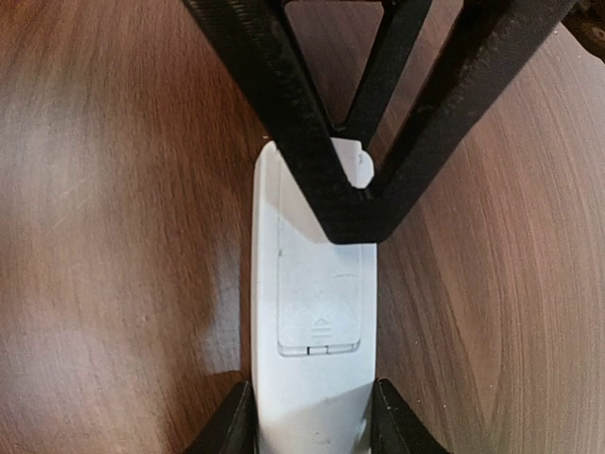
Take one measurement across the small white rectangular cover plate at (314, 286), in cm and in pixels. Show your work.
Real span: about 3.5 cm
Edges: (251, 297), (375, 297)
Span in pixels = 375 - 251 = 124 px
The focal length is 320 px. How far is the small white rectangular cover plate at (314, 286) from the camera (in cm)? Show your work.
Depth = focal length * real span / span in pixels = 320 * 3.5 / 124 = 9.0 cm
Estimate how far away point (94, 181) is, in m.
0.091
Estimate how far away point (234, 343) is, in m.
0.097
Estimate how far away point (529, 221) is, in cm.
14.8
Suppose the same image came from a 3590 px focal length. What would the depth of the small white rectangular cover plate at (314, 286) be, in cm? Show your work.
Depth = focal length * real span / span in pixels = 3590 * 3.5 / 124 = 101.3 cm
